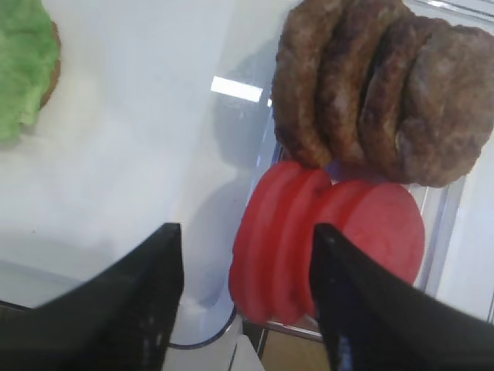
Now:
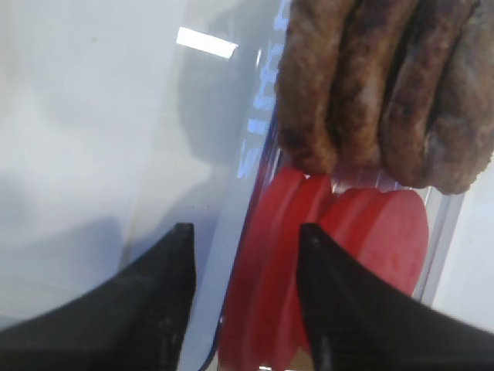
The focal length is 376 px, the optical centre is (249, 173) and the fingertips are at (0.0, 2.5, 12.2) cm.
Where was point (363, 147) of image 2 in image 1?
[345, 143]
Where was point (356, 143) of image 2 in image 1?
[338, 140]
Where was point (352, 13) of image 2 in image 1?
[326, 46]
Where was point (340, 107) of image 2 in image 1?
[322, 113]
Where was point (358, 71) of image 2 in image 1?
[331, 85]
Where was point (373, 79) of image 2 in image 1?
[343, 91]
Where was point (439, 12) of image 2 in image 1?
[393, 42]
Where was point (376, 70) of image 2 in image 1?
[345, 84]
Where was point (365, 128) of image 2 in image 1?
[342, 127]
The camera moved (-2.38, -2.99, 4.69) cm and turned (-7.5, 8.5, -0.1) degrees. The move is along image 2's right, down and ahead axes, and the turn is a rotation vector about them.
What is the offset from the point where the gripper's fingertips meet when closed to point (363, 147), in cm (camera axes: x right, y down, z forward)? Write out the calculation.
Match in image 1: (345, 143)
Lens distortion: small
Without the rotation = (345, 143) rotated by (7.5, -8.5, 0.1) degrees = (289, 94)
Parallax in x = 289 − 363 = -74 px
Pixels from centre = 289 − 249 = 40 px
Depth = (focal length × move right − pixels from centre × move ahead) / parallax = (376 × (-2.38) − 40 × 4.69) / (-74) = (-894.88 − 187.6) / (-74) = -1082.48 / (-74) = 14.6 cm
Right of the camera = (x − centre x) × depth / focal length = (363 − 249) × 14.6 / 376 = 4.4 cm
Down from the camera = (y − centre y) × depth / focal length = (147 − 173) × 14.6 / 376 = -1.0 cm
From the fingertips = (right, down, depth) − fingertips = (4.4, -1.0, 14.6) − (0.0, 2.5, 12.2) = (4.4, -3.5, 2.4) cm
Would the fingertips close on that exact spot? no
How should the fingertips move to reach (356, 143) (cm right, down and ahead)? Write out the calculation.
Match in image 1: (338, 140)
Lens distortion: small
Without the rotation = (338, 140) rotated by (7.5, -8.5, 0.1) degrees = (282, 91)
Parallax in x = 282 − 356 = -74 px
Pixels from centre = 282 − 249 = 33 px
Depth = (focal length × move right − pixels from centre × move ahead) / parallax = (376 × (-2.38) − 33 × 4.69) / (-74) = (-894.88 − 154.77) / (-74) = -1049.65 / (-74) = 14.2 cm
Right of the camera = (x − centre x) × depth / focal length = (356 − 249) × 14.2 / 376 = 4.0 cm
Down from the camera = (y − centre y) × depth / focal length = (143 − 173) × 14.2 / 376 = -1.1 cm
From the fingertips = (right, down, depth) − fingertips = (4.0, -1.1, 14.2) − (0.0, 2.5, 12.2) = (4.0, -3.6, 2.0) cm
Would the fingertips close on that exact spot? no
